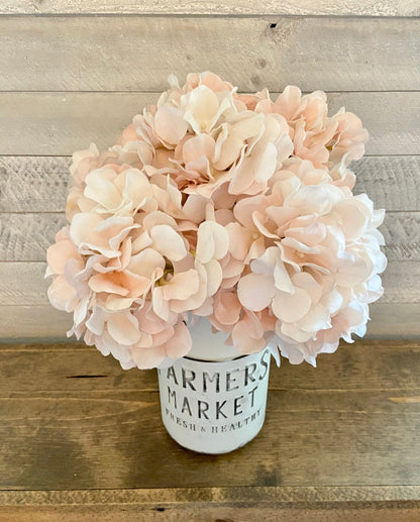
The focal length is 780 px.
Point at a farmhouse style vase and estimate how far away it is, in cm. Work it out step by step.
Position in the image: (214, 394)
Endpoints: (204, 452), (224, 334)
Apparent span = sqrt((224 - 204)**2 + (452 - 334)**2) = 120 px
Physical span ~ 11.5 cm
Depth = focal length * physical span / apparent span = 780 * 11.5 / 120 = 74.8 cm
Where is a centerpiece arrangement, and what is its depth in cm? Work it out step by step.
Position in the image: (219, 242)
Endpoints: (122, 367), (343, 109)
Apparent span = sqrt((343 - 122)**2 + (367 - 109)**2) = 340 px
Physical span ~ 25.9 cm
Depth = focal length * physical span / apparent span = 780 * 25.9 / 340 = 59.4 cm
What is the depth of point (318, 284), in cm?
57.5
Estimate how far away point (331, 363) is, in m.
0.93
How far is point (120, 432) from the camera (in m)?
0.83
